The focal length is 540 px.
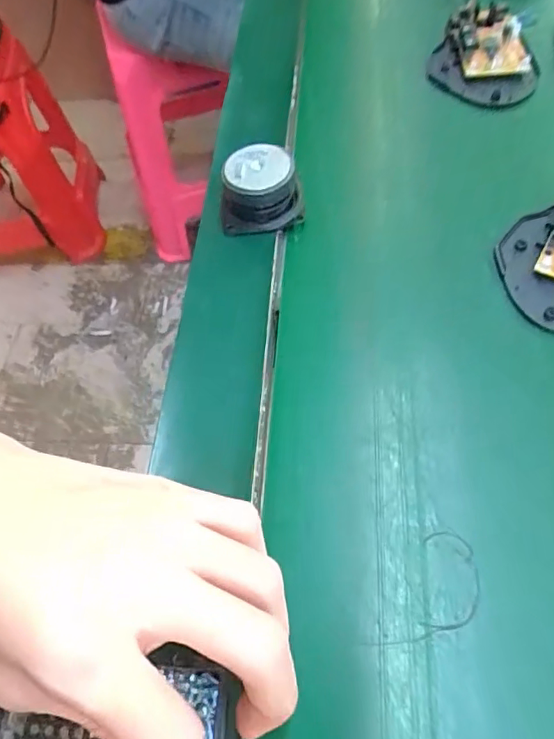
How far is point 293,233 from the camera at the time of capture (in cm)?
33.1

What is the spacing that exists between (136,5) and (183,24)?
80 millimetres

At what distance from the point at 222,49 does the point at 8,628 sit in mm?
915

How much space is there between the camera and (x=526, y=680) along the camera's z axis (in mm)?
207

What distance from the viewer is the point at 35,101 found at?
4.093 ft

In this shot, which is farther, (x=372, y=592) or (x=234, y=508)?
(x=372, y=592)

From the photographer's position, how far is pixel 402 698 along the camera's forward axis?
8.07 inches

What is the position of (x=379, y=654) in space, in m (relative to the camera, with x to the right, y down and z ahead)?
(0.040, 0.111, 0.213)

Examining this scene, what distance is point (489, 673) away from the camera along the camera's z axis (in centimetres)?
20.7

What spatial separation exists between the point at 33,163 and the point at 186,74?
17.01 inches

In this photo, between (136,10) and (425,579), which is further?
(136,10)

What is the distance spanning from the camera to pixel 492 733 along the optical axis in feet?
0.646

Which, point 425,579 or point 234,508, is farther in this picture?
point 425,579

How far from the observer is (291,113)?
0.401 m

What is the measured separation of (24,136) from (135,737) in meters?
1.246

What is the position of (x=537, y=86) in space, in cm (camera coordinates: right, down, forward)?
(17.8, -19.3, 37.1)

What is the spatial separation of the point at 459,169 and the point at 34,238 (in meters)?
1.179

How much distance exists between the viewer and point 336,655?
0.215 metres

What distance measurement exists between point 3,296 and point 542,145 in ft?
4.189

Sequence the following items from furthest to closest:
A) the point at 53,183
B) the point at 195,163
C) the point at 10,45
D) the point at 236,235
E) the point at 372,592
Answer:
the point at 195,163
the point at 53,183
the point at 10,45
the point at 236,235
the point at 372,592

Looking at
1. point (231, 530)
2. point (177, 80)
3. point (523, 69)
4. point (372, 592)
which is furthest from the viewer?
point (177, 80)

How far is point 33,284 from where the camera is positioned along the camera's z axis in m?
1.330

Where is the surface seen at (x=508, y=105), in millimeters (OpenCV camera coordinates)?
(156, -178, 367)
